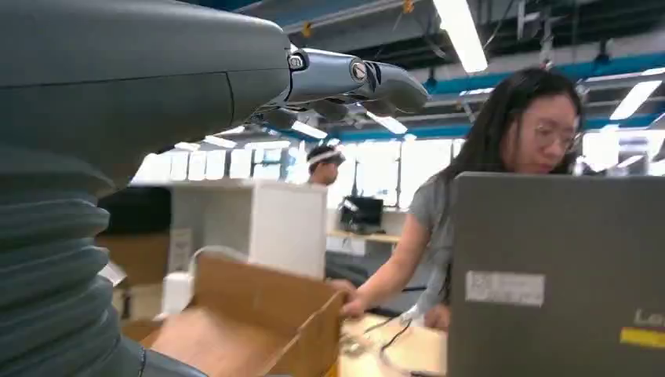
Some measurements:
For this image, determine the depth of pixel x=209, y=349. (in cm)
31.1 cm

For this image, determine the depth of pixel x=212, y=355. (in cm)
30.4 cm

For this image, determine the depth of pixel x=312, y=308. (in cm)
30.5 cm

